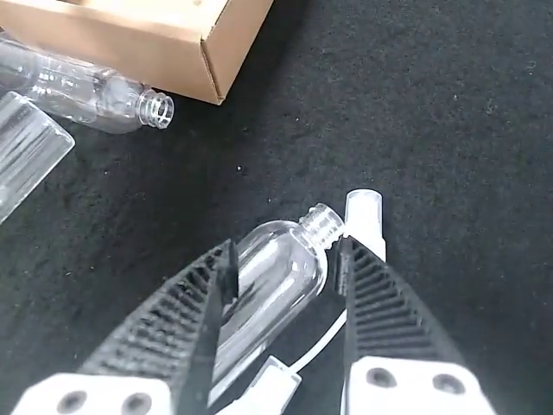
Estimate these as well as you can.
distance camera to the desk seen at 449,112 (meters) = 0.212
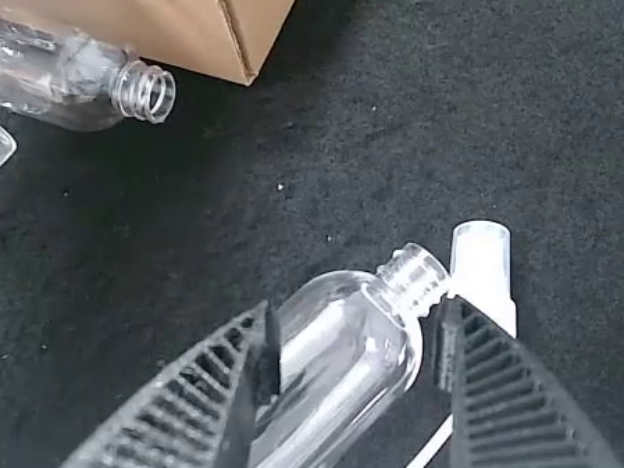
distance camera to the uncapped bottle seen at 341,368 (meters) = 0.156
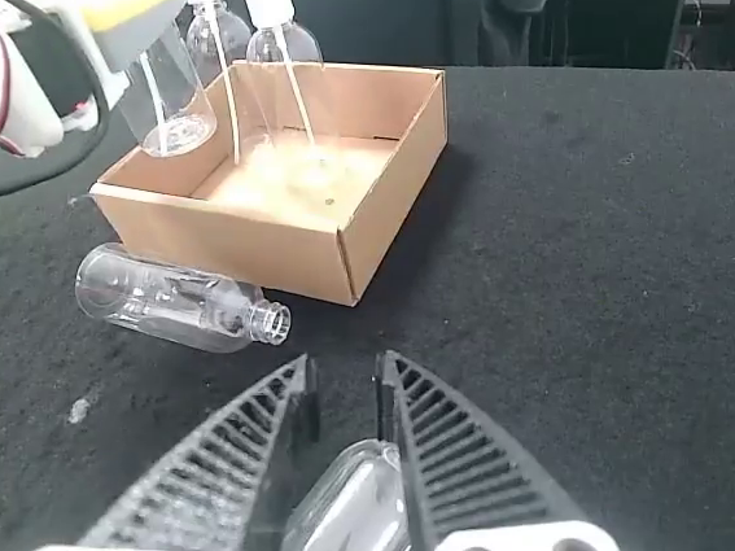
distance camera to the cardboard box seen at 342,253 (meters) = 0.258
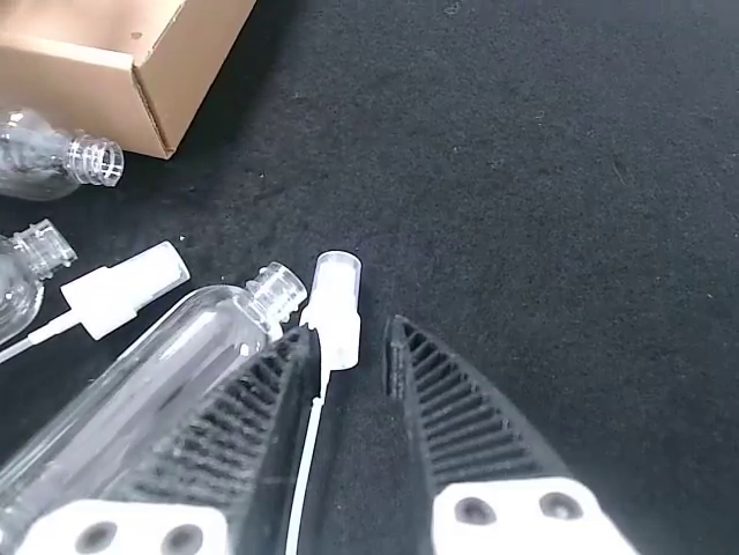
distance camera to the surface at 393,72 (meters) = 0.258
